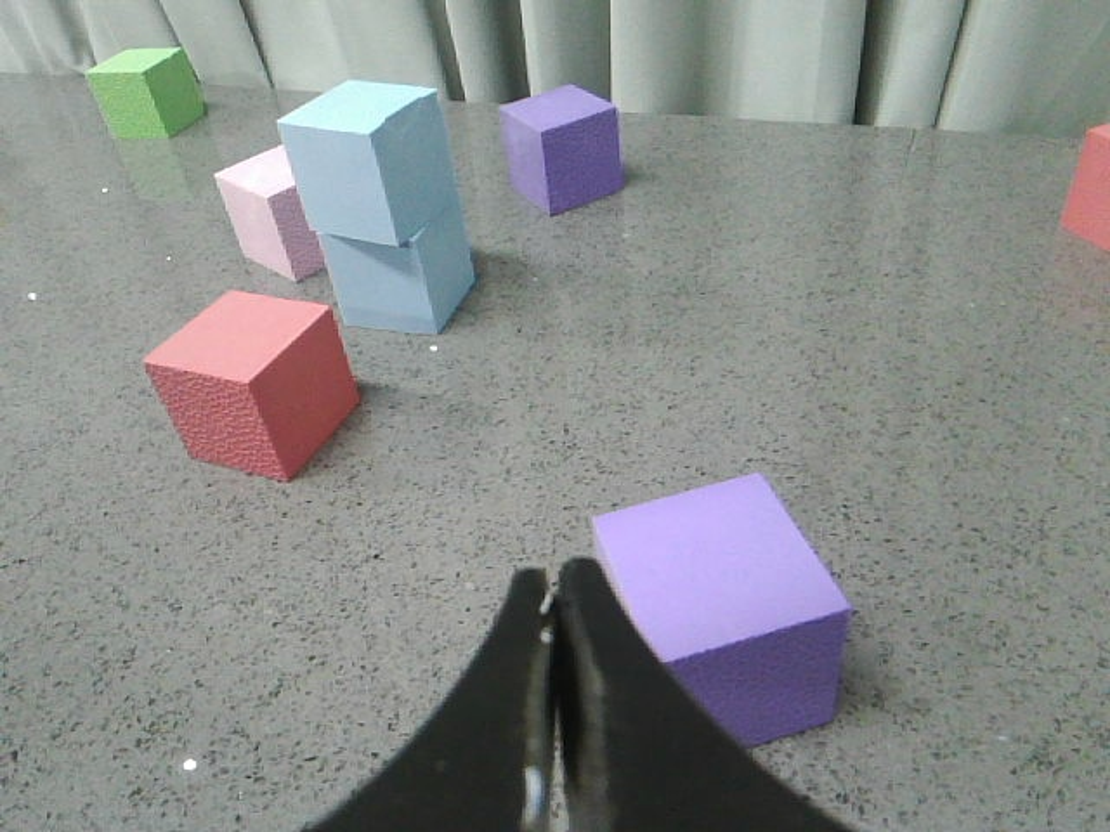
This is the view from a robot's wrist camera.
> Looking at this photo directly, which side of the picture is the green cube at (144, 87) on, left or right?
Left.
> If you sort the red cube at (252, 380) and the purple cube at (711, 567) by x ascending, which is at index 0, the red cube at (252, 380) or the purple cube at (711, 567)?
The red cube.
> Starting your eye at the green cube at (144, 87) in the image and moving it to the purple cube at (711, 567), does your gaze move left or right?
Right.
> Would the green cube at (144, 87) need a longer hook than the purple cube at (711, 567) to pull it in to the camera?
Yes.
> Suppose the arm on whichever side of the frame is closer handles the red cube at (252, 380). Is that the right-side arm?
No.
